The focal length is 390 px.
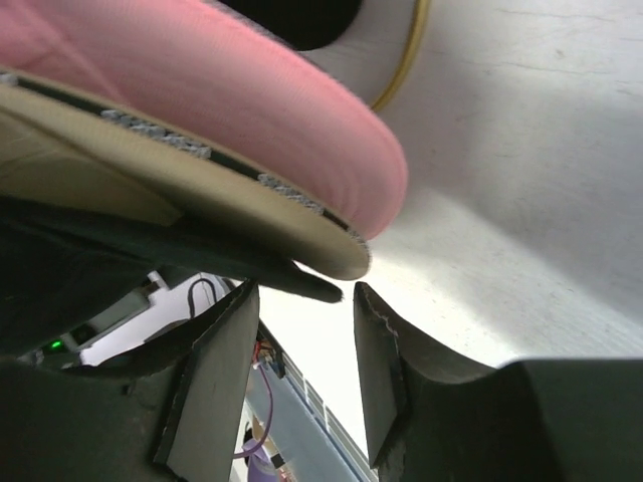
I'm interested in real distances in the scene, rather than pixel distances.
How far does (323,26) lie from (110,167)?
0.145 metres

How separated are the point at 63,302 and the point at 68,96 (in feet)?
0.300

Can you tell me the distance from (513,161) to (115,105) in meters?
0.126

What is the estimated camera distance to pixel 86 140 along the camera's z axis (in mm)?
83

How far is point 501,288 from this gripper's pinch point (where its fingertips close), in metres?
0.085

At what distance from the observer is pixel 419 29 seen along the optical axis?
0.152 metres

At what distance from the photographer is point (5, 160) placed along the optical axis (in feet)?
0.291

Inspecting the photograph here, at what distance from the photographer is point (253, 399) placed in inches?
37.29

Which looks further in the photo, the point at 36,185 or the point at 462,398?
the point at 36,185

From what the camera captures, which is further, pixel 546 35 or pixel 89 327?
pixel 89 327

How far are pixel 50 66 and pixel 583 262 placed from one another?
161 millimetres

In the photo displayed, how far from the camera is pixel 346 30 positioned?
0.187 meters

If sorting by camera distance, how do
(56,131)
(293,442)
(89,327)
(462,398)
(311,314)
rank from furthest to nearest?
(293,442) > (311,314) > (89,327) > (56,131) > (462,398)

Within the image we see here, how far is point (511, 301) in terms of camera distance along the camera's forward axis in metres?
0.165

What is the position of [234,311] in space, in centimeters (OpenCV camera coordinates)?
(-2.4, 1.8, 10.9)

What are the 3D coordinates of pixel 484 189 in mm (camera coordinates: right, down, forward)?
(64, -23, 155)

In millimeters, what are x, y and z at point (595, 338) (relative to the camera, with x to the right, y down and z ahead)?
(97, 33, 139)

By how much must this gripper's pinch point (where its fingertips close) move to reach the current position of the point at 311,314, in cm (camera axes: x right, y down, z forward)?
(-0.3, 4.9, 23.1)

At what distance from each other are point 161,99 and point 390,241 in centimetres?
15.4

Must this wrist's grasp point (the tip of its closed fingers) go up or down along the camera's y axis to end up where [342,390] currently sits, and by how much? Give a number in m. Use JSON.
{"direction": "down", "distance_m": 0.125}

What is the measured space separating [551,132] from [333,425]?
0.425 m

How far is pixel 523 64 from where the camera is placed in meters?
0.124

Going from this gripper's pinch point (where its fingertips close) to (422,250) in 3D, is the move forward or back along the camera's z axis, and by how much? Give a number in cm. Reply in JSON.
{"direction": "forward", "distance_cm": 5.3}

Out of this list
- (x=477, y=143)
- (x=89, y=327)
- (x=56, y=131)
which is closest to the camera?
(x=56, y=131)

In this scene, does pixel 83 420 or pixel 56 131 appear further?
pixel 56 131

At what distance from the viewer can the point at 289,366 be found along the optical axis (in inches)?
21.02

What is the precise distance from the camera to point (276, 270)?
5.41 inches
